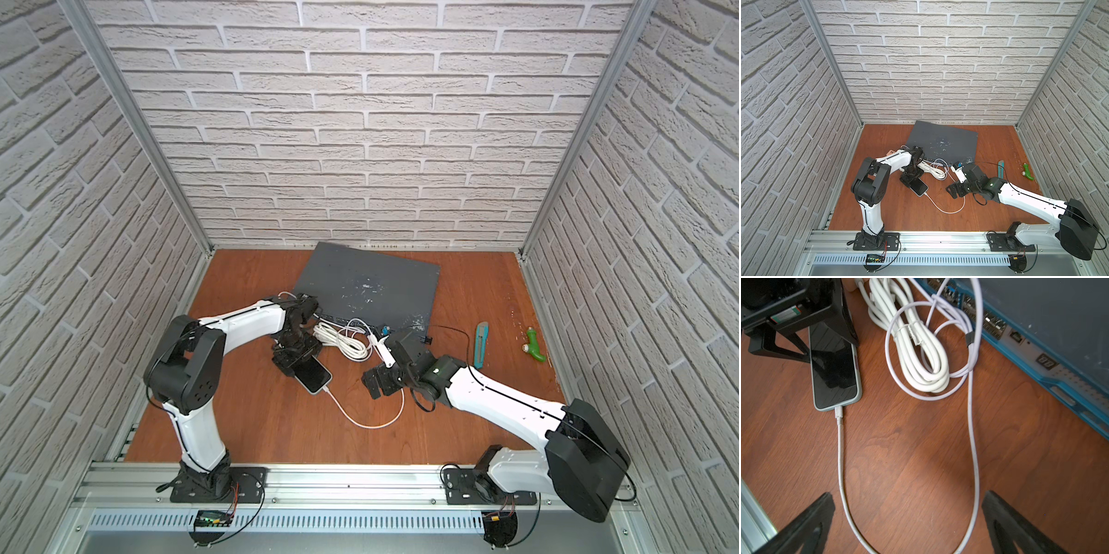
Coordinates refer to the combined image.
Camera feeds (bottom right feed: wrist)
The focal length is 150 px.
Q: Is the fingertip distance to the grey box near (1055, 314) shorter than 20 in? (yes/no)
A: Yes.
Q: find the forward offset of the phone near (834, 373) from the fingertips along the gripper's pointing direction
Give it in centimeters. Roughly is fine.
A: 16
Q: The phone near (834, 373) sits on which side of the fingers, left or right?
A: left
